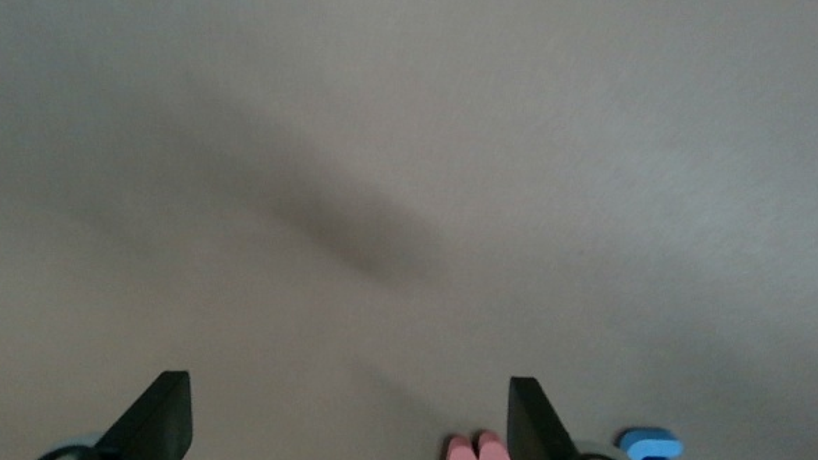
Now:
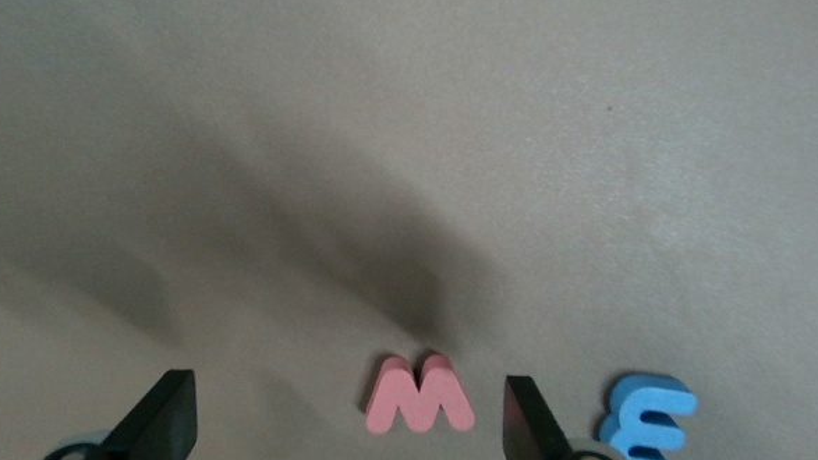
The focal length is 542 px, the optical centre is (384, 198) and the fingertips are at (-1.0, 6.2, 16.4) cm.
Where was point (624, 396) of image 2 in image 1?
[628, 446]
